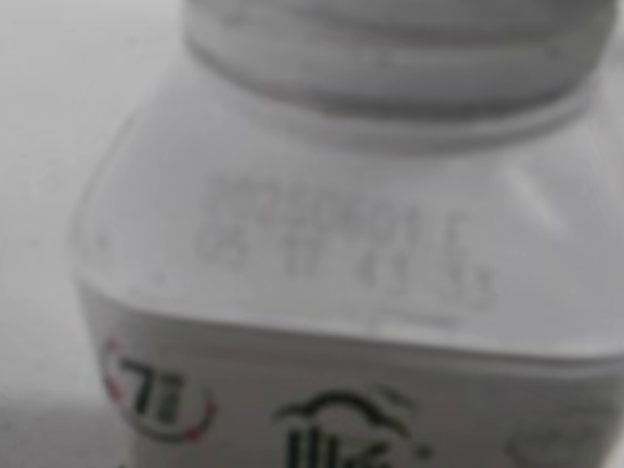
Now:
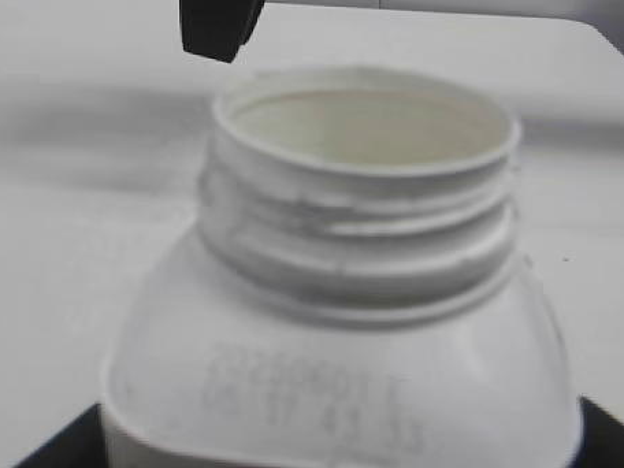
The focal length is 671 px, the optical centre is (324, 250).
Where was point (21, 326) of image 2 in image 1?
[35, 198]
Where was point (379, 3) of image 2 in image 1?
out of view
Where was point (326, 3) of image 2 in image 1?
out of view
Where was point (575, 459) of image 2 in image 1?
on the gripper
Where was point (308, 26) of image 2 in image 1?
out of view
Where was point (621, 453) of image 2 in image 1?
on the gripper
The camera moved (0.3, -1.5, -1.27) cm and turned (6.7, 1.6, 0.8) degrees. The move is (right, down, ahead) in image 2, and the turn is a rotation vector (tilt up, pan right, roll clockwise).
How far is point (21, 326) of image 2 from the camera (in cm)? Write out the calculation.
In image 1: (35, 198)
Lens distortion: small
Without the rotation = (35, 198) rotated by (-6.7, -1.6, -0.8) degrees = (13, 281)
Shift in y = 281 − 326 = -45 px
Pixels from centre = 281 − 250 = 31 px
Depth = (focal length × move down − pixels from centre × move ahead) / shift = (671 × (-1.5) − 31 × (-1.27)) / (-45) = (-1006.5 − (-39.37)) / (-45) = -967.13 / (-45) = 21.5 cm
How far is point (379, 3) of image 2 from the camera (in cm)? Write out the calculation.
In image 1: out of view, so can't triangulate
Depth ≈ 63.7 cm
